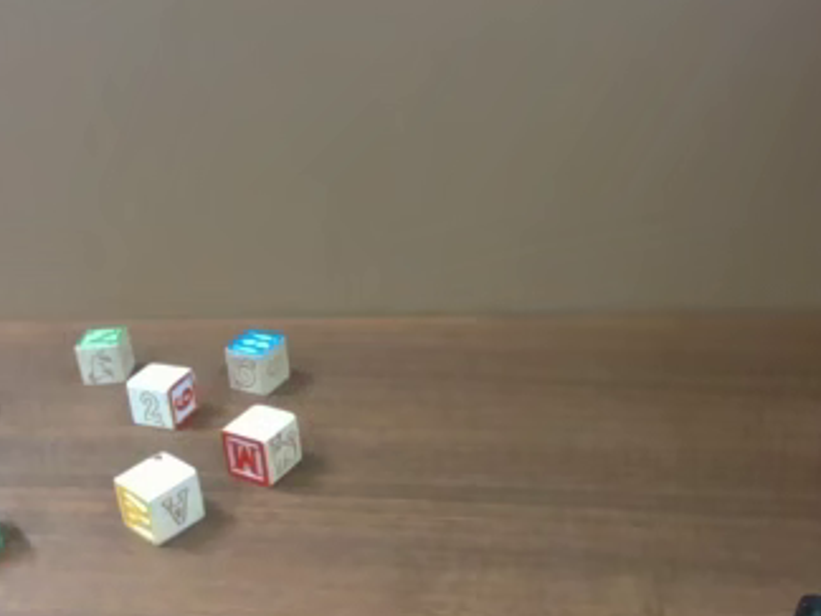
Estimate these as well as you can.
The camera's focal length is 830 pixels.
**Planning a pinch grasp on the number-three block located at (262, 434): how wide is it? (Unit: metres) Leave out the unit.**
0.041

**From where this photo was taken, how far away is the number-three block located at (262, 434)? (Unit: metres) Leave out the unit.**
0.438

